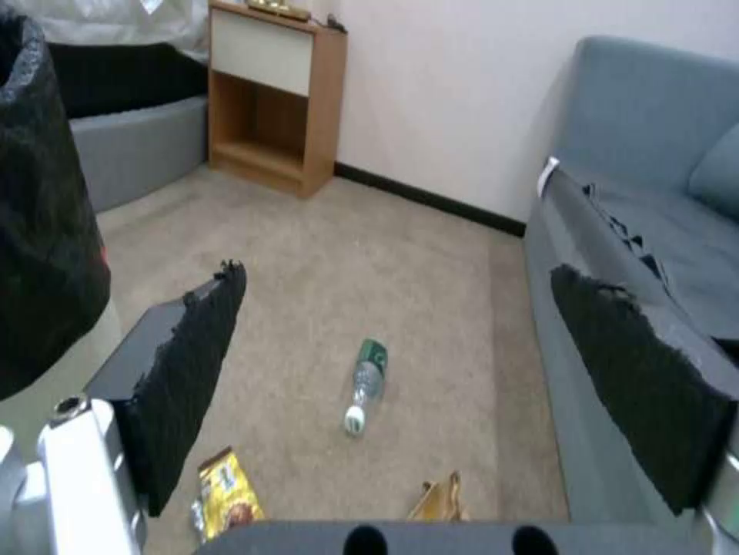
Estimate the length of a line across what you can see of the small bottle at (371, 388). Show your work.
Actual size: about 5.9 cm
Edge pixels: (353, 385), (383, 391)
Apparent size = sqrt((383 - 353)^2 + (391 - 385)^2) = 31 px
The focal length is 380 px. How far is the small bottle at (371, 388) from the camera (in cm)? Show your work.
Distance from the camera = focal length * actual size / apparent size = 380 * 5.9 / 31 = 72.3 cm
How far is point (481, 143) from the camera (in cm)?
146.3
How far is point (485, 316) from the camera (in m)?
1.021
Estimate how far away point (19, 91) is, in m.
0.270
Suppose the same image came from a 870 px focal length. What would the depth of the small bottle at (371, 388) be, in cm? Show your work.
Distance from the camera = focal length * actual size / apparent size = 870 * 5.9 / 31 = 165.6 cm
